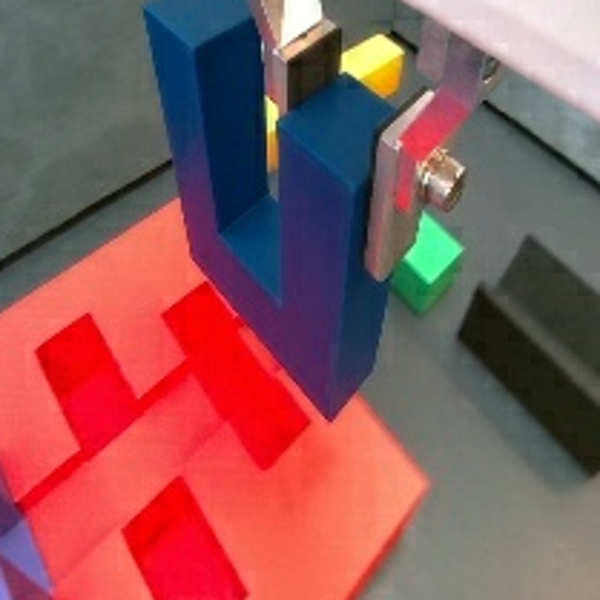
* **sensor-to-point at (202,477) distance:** 23.8 cm
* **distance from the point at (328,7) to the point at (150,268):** 34.8 cm
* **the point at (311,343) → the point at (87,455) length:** 18.3 cm
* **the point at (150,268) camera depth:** 30.3 cm
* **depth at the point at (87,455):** 28.6 cm
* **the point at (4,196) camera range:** 36.2 cm
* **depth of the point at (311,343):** 18.2 cm
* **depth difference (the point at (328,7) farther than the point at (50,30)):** 14.5 cm
